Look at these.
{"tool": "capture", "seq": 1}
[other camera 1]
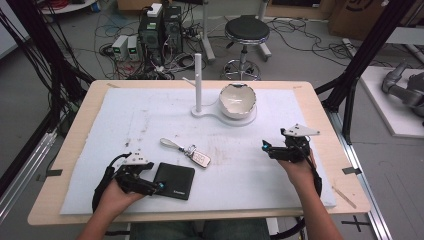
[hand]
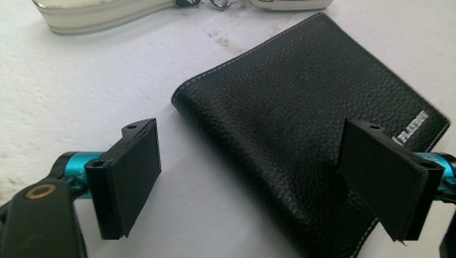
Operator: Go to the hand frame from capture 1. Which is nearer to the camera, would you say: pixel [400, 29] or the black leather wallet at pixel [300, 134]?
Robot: the black leather wallet at pixel [300, 134]
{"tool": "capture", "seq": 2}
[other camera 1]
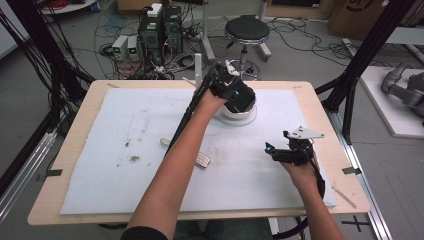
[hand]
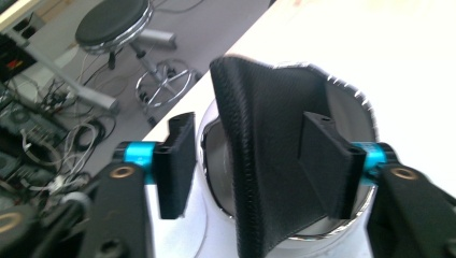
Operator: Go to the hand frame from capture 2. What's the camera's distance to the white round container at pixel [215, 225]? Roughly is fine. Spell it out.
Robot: nine inches
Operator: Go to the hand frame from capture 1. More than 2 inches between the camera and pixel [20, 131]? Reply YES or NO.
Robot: YES
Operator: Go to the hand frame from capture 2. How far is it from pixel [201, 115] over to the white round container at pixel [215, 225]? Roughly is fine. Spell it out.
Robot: six inches
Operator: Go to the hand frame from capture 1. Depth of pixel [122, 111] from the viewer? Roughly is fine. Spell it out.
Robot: five inches
